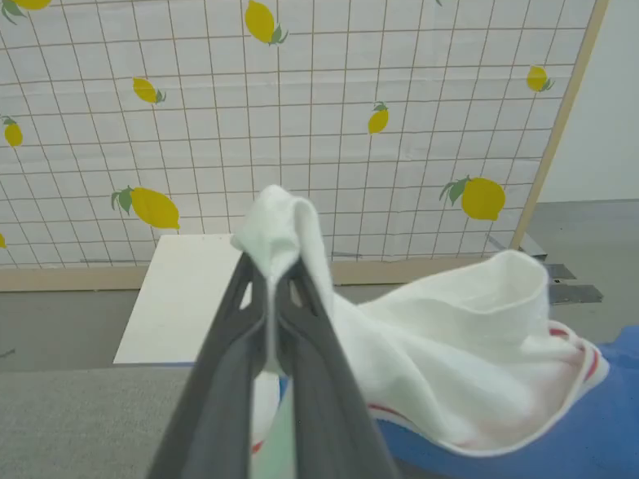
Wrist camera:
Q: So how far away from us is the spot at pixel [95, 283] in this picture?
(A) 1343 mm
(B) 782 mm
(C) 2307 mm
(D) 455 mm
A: (B) 782 mm
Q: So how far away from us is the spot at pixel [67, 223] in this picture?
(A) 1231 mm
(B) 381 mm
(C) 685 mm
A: (C) 685 mm
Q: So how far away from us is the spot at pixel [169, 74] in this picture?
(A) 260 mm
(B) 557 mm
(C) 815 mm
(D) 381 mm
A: (B) 557 mm
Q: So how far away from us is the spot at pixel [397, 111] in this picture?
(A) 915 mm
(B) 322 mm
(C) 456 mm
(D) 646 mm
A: (D) 646 mm
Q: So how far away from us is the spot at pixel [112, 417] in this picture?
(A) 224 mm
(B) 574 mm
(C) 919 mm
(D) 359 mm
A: (A) 224 mm
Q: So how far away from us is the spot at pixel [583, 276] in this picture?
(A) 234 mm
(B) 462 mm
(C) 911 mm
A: (C) 911 mm
